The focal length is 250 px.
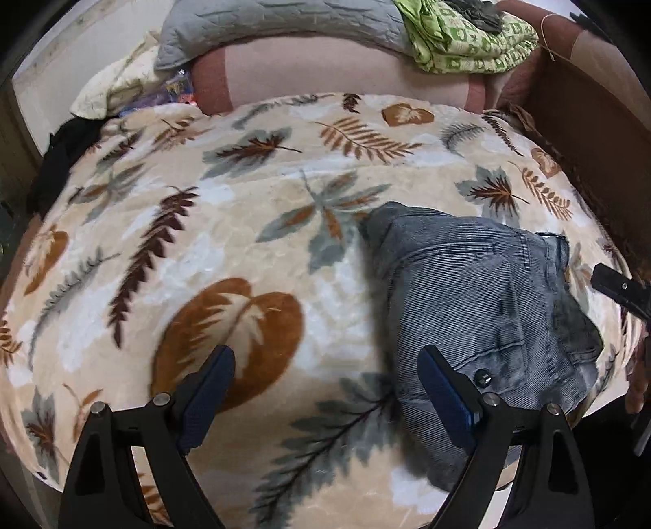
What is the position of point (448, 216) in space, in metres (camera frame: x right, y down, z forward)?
(0.103, -0.053, 0.185)

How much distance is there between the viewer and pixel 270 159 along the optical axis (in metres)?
0.318

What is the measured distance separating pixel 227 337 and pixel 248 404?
2.26 inches

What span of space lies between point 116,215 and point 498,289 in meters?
0.453

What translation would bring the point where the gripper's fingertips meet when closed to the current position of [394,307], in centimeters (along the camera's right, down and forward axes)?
(5.1, -1.5, 4.6)

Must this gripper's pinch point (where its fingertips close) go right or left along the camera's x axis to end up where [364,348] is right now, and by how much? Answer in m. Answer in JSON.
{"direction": "right", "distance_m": 0.032}

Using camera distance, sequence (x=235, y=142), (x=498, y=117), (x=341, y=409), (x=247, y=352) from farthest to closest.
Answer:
(x=498, y=117), (x=235, y=142), (x=247, y=352), (x=341, y=409)

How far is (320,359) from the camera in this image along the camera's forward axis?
18.5 centimetres

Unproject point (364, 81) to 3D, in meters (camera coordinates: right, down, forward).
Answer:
(0.094, -0.463, 0.445)

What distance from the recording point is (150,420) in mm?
56

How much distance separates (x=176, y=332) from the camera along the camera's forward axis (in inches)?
7.39

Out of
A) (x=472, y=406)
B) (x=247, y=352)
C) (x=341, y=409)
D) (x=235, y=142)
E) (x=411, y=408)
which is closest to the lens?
(x=472, y=406)

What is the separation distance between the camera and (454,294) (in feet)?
0.513

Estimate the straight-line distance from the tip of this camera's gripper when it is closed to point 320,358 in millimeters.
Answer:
60

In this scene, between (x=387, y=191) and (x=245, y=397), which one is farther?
(x=387, y=191)

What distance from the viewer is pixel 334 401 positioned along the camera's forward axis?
16.7 centimetres

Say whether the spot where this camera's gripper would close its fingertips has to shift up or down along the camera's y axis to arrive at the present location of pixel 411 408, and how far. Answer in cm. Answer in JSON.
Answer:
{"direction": "down", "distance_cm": 4.9}

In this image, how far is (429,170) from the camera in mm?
316

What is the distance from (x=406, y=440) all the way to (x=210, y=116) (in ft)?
2.125

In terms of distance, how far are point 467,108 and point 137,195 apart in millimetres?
806

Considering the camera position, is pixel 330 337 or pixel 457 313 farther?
pixel 330 337

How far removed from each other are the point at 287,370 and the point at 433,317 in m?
0.112

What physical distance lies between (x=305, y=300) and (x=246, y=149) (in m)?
0.270

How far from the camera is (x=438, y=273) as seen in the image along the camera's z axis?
163mm

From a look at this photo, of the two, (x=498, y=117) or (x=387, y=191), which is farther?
(x=498, y=117)

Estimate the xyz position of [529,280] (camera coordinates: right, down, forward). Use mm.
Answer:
(177, 1, 162)

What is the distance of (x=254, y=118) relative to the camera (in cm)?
39.7
